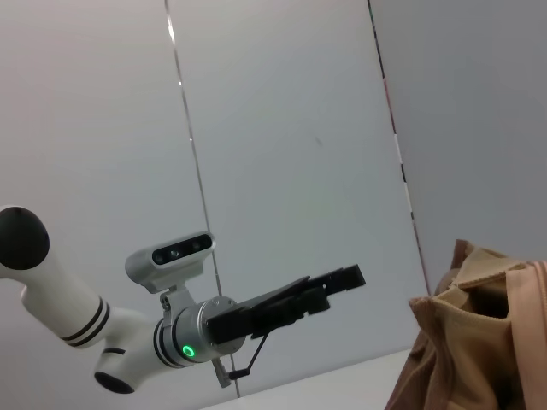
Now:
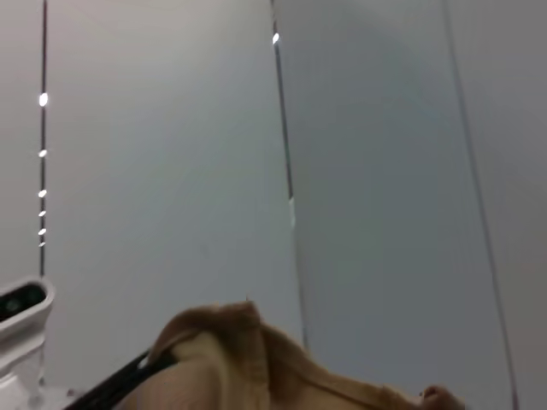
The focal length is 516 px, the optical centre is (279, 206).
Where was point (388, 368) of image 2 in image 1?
[493, 211]
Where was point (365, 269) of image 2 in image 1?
[465, 133]
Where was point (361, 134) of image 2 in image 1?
[452, 13]
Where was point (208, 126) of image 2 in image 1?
[306, 31]
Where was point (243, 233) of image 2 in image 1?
[348, 122]
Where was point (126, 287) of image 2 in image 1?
[264, 177]
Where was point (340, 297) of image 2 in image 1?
[443, 162]
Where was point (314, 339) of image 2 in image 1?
[421, 202]
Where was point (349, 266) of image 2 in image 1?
[449, 134]
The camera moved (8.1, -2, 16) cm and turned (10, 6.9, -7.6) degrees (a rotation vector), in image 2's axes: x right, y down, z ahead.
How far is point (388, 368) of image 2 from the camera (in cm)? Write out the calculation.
Match in image 1: (493, 211)
Lens distortion: small
Corrected for the turn = (493, 211) rotated by (-10, -6.9, 7.6) degrees = (419, 324)
Shift in y = 324 − 368 = -44 px
Pixels from centre = 324 − 206 = 118 px
Depth = (focal length × move down − pixels from centre × move ahead) / shift = (516 × (-2) − 118 × 16) / (-44) = (-1032 − 1888) / (-44) = -2920 / (-44) = 66.4 cm
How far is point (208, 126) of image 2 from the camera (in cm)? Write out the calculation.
Match in image 1: (306, 31)
Lens distortion: small
Corrected for the turn = (306, 31) rotated by (-10, -6.9, 7.6) degrees = (260, 128)
Shift in x = 260 − 208 = 52 px
Pixels from centre = 260 − 279 = -19 px
Depth = (focal length × move right − pixels from centre × move ahead) / shift = (516 × 8.1 − (-19) × 16) / 52 = (4179.6 − (-304)) / 52 = 4483.6 / 52 = 86.2 cm
